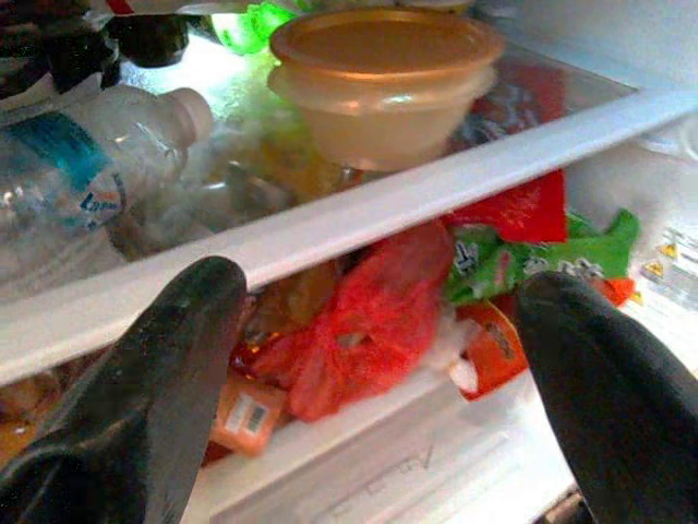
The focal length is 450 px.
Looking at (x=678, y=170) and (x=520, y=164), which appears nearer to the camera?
(x=520, y=164)

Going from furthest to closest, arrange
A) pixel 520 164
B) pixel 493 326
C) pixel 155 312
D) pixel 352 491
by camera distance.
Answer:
pixel 352 491, pixel 493 326, pixel 520 164, pixel 155 312

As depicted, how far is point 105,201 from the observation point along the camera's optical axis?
216 mm

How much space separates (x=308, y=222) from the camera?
0.725 ft

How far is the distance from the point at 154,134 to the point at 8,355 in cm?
11.8

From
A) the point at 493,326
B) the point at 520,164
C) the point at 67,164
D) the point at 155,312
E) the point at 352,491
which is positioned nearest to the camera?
the point at 155,312

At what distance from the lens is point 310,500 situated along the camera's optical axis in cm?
51.8

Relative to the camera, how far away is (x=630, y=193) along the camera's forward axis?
1.338ft

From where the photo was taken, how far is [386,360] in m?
0.35

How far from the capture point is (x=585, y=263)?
375 mm

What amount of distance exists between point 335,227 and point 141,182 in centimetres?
10.5

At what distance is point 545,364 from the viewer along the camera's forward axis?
0.09 metres

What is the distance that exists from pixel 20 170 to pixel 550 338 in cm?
21.9

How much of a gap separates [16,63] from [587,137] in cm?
39.1

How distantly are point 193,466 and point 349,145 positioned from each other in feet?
0.61

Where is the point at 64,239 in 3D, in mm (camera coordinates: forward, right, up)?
(214, -141, 10)

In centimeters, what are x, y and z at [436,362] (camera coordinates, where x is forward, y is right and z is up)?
(37.8, 7.1, -8.8)

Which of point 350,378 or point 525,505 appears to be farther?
point 525,505

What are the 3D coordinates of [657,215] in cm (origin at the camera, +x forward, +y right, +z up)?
(39.9, 27.6, 4.0)

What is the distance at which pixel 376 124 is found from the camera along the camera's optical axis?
222 millimetres

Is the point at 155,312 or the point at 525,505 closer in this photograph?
the point at 155,312

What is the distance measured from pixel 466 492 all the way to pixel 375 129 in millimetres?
552

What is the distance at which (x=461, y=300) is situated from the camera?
1.187 ft
